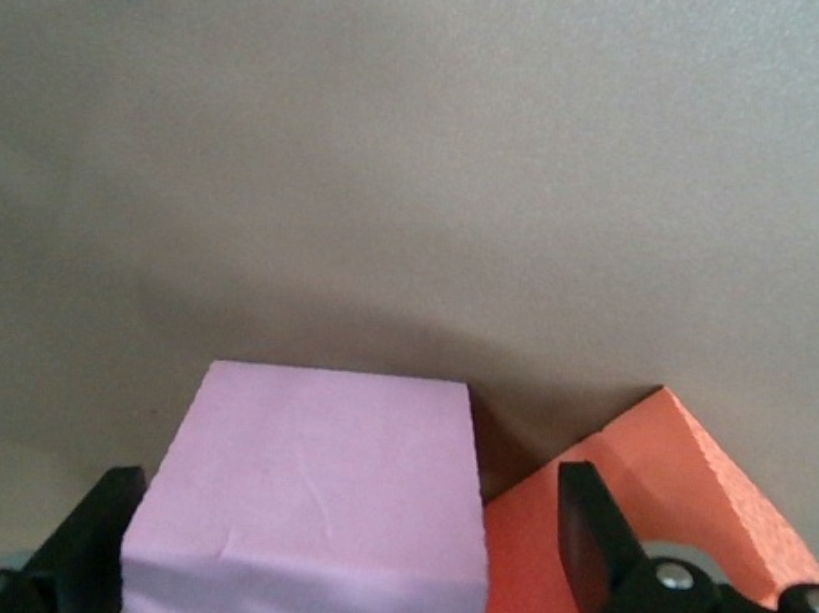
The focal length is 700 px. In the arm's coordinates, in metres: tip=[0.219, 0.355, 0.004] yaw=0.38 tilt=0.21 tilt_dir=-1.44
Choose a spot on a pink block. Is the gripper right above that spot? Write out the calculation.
Pink block: at (311, 512)
Spot straight below the gripper: (359, 446)
Gap right in the picture ≈ -0.003 m
Gap up in the picture ≈ 0.019 m, after correcting for the viewing angle (in raw pixels, the point is below the landing spot)
Picture right, in the arm's axes = (cos(yaw), sin(yaw)) = (cos(0.38), sin(0.38)) = (0.929, 0.371)
Picture up, in the arm's axes = (-sin(yaw), cos(yaw)) = (-0.371, 0.929)
Move = gap right × picture right + gap up × picture up = -0.003 × (0.929, 0.371) + 0.019 × (-0.371, 0.929) = (-0.010, 0.017) m
New position = tip + move = (0.219, 0.355) + (-0.010, 0.017) = (0.209, 0.372) m
Length of the move = √((-0.010)² + 0.017²) = 0.01972 m
Lined up (within 0.02 m)? 0.01972 < 0.02, so yes
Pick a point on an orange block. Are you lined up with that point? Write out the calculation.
Orange block: at (679, 491)
Spot straight below the gripper: (359, 446)
Gap right in the picture ≈ 0.068 m
Gap up in the picture ≈ 0.013 m, after correcting for the viewing angle (in raw pixels, the point is below the landing spot)
Picture right, in the arm's axes = (cos(yaw), sin(yaw)) = (cos(0.38), sin(0.38)) = (0.929, 0.371)
Picture up, in the arm's axes = (-sin(yaw), cos(yaw)) = (-0.371, 0.929)
Move = gap right × picture right + gap up × picture up = 0.068 × (0.929, 0.371) + 0.013 × (-0.371, 0.929) = (0.058, 0.037) m
New position = tip + move = (0.219, 0.355) + (0.058, 0.037) = (0.277, 0.392) m
Length of the move = √(0.058² + 0.037²) = 0.069 m
Lined up (within 0.02 m)? 0.069 ≥ 0.02, so no
